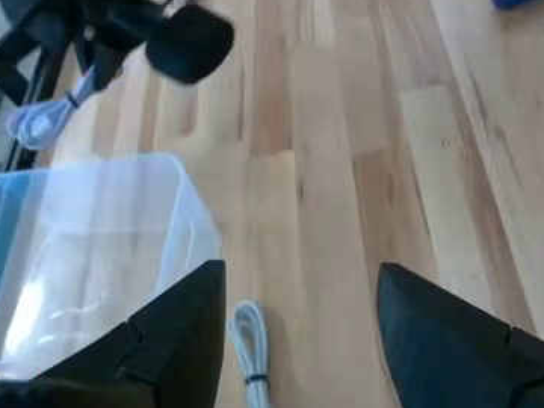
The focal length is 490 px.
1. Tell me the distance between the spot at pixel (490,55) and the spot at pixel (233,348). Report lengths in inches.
roughly 11.5 inches
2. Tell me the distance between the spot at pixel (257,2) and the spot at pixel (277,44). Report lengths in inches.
roughly 3.1 inches
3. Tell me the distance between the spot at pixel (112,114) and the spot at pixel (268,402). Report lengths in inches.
roughly 13.3 inches
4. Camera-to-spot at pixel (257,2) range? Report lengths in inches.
roughly 20.4 inches
